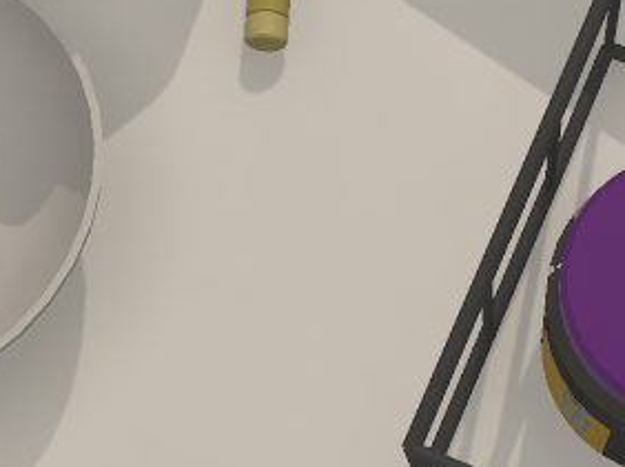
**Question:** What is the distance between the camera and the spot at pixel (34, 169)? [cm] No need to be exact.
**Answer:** Approx. 57 cm.

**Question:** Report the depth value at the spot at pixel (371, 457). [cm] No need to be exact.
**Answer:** Approx. 54 cm.

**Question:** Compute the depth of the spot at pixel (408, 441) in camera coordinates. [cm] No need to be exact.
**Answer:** Approx. 45 cm.

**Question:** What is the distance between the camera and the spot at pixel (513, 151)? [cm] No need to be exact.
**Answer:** Approx. 56 cm.

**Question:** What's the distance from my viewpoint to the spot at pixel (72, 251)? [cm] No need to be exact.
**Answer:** Approx. 52 cm.

